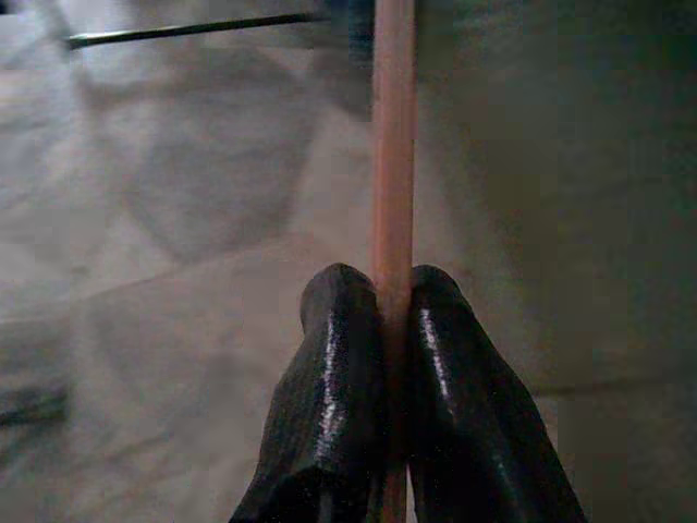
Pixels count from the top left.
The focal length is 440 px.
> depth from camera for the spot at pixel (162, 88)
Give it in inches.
35.6 in
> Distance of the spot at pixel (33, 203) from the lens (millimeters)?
803 mm
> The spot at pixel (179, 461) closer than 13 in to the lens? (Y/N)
N
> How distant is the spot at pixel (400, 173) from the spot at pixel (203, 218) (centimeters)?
77.4 cm
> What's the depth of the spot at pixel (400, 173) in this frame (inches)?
3.4 in
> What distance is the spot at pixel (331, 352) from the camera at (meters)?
0.064 m
